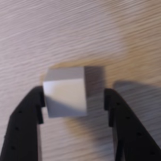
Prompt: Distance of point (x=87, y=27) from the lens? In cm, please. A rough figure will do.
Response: Estimated at 15 cm.

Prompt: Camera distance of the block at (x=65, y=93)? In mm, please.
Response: Close to 116 mm.

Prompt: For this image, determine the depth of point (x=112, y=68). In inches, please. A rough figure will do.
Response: Roughly 6 in from the viewpoint.

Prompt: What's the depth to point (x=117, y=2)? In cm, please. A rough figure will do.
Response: Maybe 15 cm.

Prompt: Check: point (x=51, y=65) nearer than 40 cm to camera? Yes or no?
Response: Yes

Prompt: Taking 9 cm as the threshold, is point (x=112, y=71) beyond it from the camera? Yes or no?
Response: Yes

